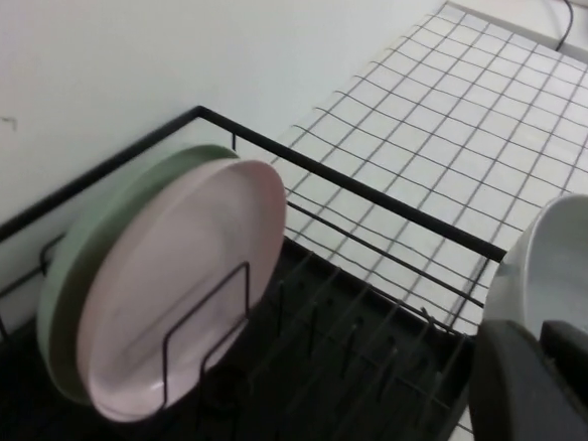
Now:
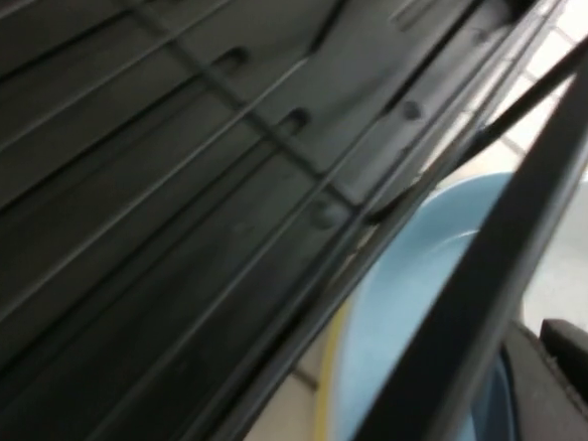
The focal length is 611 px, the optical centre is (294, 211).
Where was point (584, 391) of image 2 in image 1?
on the gripper
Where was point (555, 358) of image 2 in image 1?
on the gripper
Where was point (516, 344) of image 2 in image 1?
on the gripper
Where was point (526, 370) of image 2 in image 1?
on the gripper
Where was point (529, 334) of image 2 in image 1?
on the gripper
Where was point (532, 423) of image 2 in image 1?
on the gripper
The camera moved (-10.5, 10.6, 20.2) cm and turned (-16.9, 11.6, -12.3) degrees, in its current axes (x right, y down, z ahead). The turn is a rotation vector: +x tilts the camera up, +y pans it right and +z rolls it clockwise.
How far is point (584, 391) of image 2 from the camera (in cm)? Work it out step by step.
In image 1: it moves with the camera, so can't triangulate
Depth by eye ≈ 9.3 cm
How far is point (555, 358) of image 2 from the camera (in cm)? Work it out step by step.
In image 1: it moves with the camera, so can't triangulate
Depth by eye ≈ 10.0 cm
